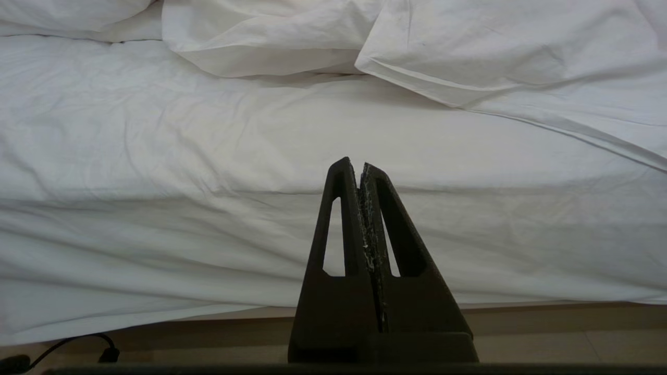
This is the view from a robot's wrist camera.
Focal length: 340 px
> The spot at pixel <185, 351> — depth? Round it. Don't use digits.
seventy-six centimetres
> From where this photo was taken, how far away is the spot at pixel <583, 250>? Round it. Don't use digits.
forty-three centimetres
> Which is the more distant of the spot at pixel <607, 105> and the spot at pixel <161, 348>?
the spot at pixel <161, 348>
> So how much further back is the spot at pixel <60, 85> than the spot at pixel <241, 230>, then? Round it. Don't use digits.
nine centimetres
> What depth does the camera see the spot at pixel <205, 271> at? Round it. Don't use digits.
forty-five centimetres
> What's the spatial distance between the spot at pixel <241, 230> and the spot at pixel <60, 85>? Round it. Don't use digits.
thirty-six centimetres
